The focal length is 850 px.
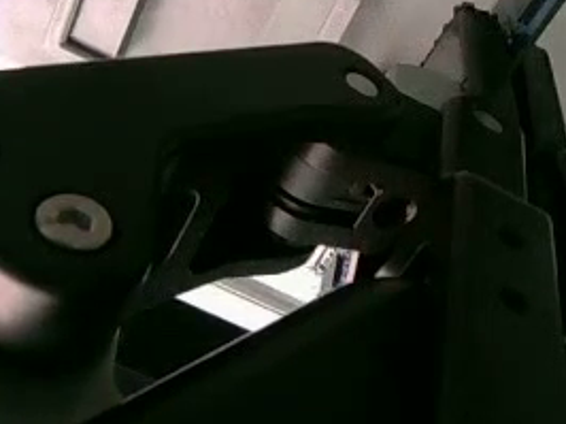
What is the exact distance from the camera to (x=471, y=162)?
108 millimetres

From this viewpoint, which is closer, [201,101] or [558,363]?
[558,363]

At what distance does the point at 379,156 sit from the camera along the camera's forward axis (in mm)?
112

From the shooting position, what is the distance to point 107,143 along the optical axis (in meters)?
0.089

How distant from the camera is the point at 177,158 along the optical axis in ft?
0.310

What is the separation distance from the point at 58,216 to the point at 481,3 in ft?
0.490

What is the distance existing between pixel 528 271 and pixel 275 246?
36mm

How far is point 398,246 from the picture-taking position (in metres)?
0.108

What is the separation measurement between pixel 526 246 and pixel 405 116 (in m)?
0.033

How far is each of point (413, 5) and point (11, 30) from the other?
108 millimetres

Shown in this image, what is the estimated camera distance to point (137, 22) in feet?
0.737

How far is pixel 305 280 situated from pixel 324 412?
20.5cm

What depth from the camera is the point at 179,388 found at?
73 mm

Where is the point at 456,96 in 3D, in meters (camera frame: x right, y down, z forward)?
(0.026, -0.017, 0.125)

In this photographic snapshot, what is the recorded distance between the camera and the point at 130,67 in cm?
10.1

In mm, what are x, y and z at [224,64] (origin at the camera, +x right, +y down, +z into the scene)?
(-7, -19, 108)

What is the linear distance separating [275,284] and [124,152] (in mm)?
197

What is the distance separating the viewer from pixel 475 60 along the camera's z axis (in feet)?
0.457

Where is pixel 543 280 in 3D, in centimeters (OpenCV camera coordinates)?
(2.9, 0.8, 9.0)
